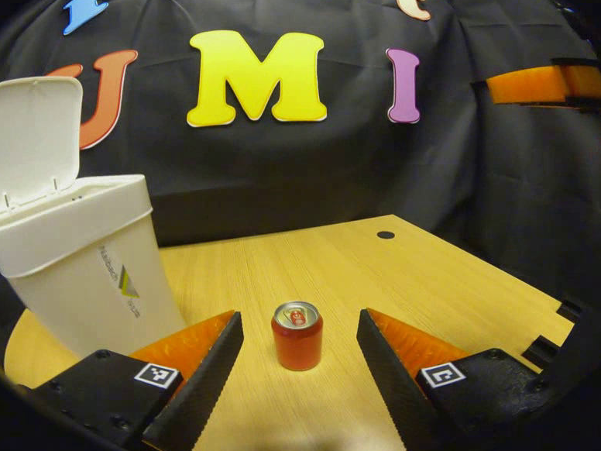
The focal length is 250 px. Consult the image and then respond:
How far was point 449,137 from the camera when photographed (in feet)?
2.315

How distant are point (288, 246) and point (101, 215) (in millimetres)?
484

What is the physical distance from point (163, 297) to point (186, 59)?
22.69 inches

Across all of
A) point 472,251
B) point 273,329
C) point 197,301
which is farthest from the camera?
point 472,251

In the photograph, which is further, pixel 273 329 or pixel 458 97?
pixel 458 97

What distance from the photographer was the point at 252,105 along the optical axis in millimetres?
517

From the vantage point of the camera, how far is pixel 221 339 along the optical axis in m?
0.110

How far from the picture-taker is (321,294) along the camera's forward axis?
0.443 metres

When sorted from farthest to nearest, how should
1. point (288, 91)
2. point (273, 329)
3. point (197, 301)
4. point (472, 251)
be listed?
point (472, 251) → point (288, 91) → point (197, 301) → point (273, 329)

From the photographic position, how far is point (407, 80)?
22.98 inches

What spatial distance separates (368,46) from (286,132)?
1.307ft

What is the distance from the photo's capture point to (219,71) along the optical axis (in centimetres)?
45.5

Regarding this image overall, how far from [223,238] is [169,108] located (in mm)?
408

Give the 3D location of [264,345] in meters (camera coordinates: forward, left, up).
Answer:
(0.328, 0.054, -0.205)

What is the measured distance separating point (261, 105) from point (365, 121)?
288 mm

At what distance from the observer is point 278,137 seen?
56.9 centimetres

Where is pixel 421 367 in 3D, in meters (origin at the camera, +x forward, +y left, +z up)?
(0.079, -0.050, -0.068)

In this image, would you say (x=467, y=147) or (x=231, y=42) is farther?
(x=467, y=147)

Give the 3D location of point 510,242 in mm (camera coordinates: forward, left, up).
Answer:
(703, -813, -88)

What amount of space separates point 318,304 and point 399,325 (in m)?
0.316

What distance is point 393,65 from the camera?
0.553 metres

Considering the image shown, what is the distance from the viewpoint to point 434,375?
2.55 inches
